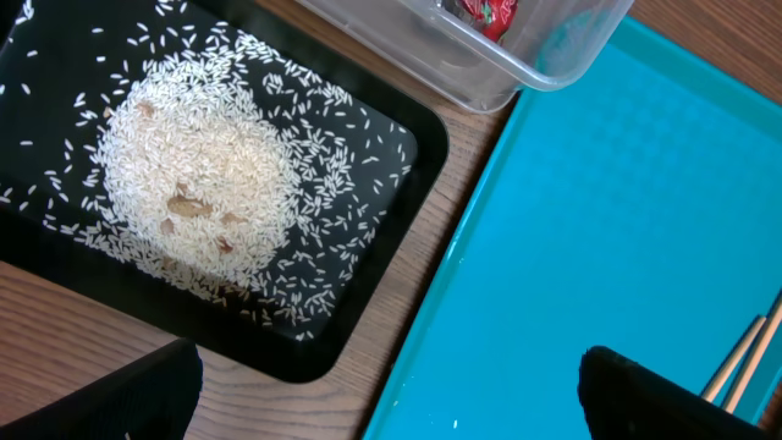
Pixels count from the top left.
1. Am I, at my fingertips, closer than 100 millimeters to the teal tray @ 615,251?
no
2. how far sideways is the small brown food scrap @ 186,207 from the tool tip
Measure in mm.
left by 131
3. Does the end effector need a leftward or rightward shift to align with the black tray @ 37,249?
left
4. What's the camera's distance to the small brown food scrap @ 186,207? Measure in mm.
252
